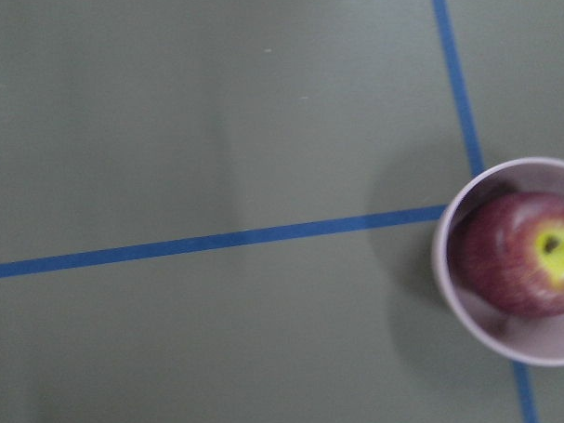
> Let me know the depth of the spot at (529,190).
A: 28.2 centimeters
B: 51.7 centimeters
C: 94.8 centimeters
A
> What is the depth value of the spot at (37,140)?
A: 30.2 centimeters
B: 7.4 centimeters
C: 15.0 centimeters
A
> what depth is the spot at (3,223) at
A: 12.8 centimeters
B: 19.6 centimeters
C: 29.9 centimeters
C
> Can you measure the spot at (529,190) to the spot at (37,140)?
A: 22.3 centimeters
B: 33.6 centimeters
C: 14.8 centimeters
B
> distance camera the spot at (365,395)
A: 52.3 centimeters
B: 29.0 centimeters
B
> how far the spot at (72,223) from the spot at (28,103)
A: 37.6 centimeters
B: 14.7 centimeters
C: 9.2 centimeters
D: 23.5 centimeters
C
> What depth would a depth sensor at the camera report for the spot at (129,136)?
A: 30.5 centimeters
B: 54.0 centimeters
C: 95.7 centimeters
A
